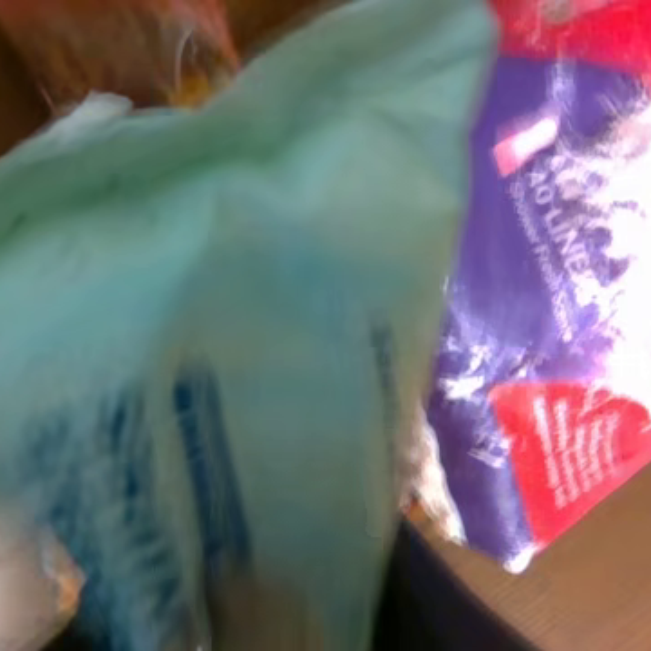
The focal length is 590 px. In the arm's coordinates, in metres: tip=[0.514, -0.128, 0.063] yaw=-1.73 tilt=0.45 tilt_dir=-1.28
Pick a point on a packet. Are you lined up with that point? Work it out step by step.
Packet: at (624, 297)
Spot straight below the gripper: (157, 398)
Gap right in the image ≈ 0.090 m
Gap up in the image ≈ 0.032 m
Image right, in the arm's axes = (cos(yaw), sin(yaw)) = (cos(-1.73), sin(-1.73)) = (-0.159, -0.987)
Image up, in the arm's axes = (-sin(yaw), cos(yaw)) = (0.987, -0.159)
Move = gap right * image right + gap up * image up = 0.090 * (-0.159, -0.987) + 0.032 * (0.987, -0.159) = (0.017, -0.094) m
Goal = tip + move = (0.514, -0.128) + (0.017, -0.094) = (0.531, -0.222) m
Distance to move = sqrt(0.017^2 + (-0.094)^2) = 0.096 m
Lined up (within 0.02 m)? 0.096 >= 0.02, so no
